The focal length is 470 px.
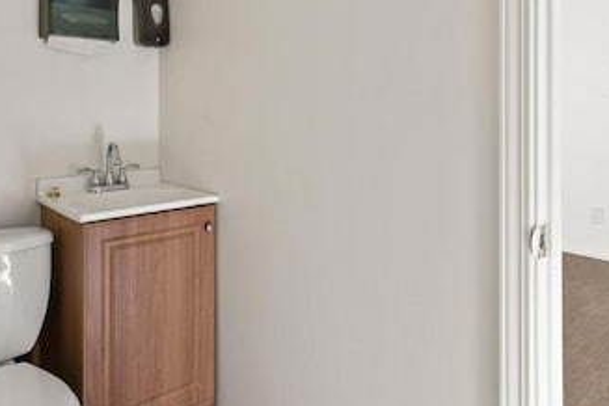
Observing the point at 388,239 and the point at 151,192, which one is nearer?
the point at 388,239

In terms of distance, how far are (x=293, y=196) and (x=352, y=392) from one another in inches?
22.2

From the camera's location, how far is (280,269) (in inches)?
62.4

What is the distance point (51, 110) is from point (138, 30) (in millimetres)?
491

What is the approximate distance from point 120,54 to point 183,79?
0.31 metres

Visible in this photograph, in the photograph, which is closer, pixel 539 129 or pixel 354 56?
pixel 539 129

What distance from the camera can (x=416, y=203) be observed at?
4.02 ft

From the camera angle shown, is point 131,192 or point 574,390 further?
point 574,390

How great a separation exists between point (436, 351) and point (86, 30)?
1.60 m

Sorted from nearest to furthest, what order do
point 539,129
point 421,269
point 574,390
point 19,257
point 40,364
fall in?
point 539,129 → point 421,269 → point 19,257 → point 40,364 → point 574,390

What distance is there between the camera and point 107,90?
72.9 inches

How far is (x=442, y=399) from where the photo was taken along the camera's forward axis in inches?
49.1

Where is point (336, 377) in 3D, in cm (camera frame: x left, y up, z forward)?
(-7, -48, 147)

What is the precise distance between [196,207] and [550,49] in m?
1.20

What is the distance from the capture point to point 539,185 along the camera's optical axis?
1027 millimetres

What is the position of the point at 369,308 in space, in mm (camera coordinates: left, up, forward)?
(-160, -266, 1363)

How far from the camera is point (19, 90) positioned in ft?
5.31

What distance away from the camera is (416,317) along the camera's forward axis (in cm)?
127

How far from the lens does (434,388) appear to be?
4.12ft

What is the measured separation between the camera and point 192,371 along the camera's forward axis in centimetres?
181

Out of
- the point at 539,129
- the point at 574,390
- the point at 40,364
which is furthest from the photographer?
the point at 574,390

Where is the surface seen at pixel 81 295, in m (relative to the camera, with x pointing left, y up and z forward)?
(0.72, -0.28, 1.48)

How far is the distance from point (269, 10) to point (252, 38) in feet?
0.39
